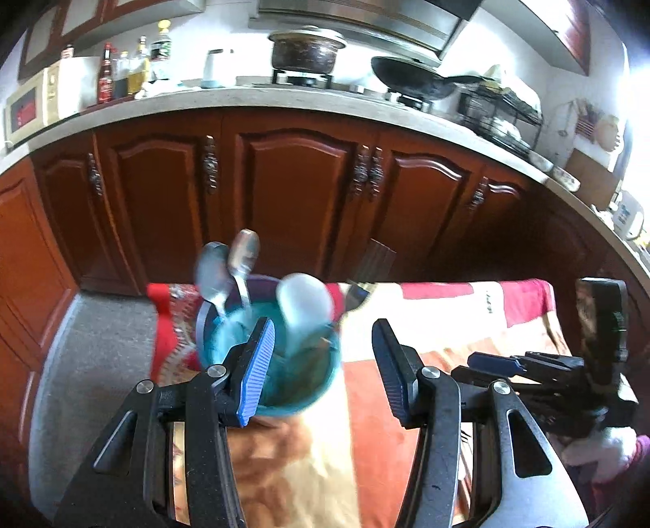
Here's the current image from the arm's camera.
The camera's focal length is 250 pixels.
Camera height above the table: 0.30 m
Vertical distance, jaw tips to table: 0.19 m
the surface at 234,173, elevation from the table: 0.06 m
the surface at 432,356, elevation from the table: 0.00 m
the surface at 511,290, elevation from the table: 0.04 m
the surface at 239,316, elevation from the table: 0.11 m
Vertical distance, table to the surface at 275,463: 0.00 m
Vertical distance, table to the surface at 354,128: 0.20 m
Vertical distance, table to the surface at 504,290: 0.04 m
